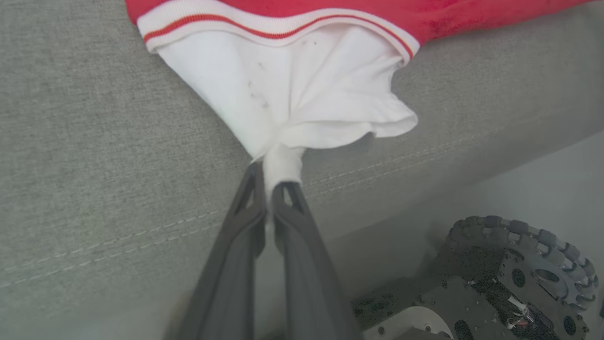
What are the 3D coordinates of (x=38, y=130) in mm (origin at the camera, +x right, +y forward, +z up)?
(-118, 115, 17)

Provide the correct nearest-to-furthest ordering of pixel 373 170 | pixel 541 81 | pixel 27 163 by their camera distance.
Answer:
1. pixel 27 163
2. pixel 373 170
3. pixel 541 81

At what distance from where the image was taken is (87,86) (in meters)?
0.123

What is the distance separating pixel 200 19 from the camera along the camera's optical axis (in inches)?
5.20

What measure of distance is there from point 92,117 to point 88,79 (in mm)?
19

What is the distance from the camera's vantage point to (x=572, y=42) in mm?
257

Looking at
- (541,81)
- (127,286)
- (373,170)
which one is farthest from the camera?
(541,81)

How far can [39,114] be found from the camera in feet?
0.378

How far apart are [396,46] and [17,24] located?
197 millimetres

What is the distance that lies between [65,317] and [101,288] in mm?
24

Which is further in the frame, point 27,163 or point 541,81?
point 541,81

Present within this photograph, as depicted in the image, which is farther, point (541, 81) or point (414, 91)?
point (541, 81)

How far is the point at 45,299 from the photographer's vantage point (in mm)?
128

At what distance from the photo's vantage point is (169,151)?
0.454ft

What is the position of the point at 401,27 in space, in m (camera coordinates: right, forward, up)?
(0.061, 0.170, 0.088)

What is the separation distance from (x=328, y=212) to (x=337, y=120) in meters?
0.069

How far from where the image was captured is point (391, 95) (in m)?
0.167

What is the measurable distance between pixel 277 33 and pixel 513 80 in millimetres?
203

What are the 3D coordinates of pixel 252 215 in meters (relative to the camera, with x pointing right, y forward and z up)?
(-0.014, 0.078, -0.012)

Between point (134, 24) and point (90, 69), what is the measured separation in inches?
1.25

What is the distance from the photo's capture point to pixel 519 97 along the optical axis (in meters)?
0.235

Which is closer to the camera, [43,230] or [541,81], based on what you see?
[43,230]

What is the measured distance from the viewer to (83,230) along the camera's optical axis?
0.420ft
